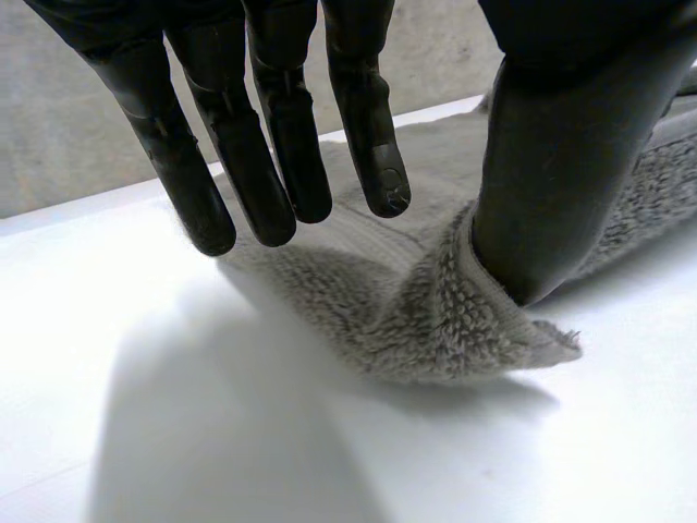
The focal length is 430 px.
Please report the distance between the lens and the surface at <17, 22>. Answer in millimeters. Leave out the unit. 490
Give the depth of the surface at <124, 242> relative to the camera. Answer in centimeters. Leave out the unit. 41.6
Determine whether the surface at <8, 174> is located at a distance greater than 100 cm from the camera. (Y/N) N
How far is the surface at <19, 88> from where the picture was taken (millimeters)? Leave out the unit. 512
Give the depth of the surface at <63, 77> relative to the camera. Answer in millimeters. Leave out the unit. 525
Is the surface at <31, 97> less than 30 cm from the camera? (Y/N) N
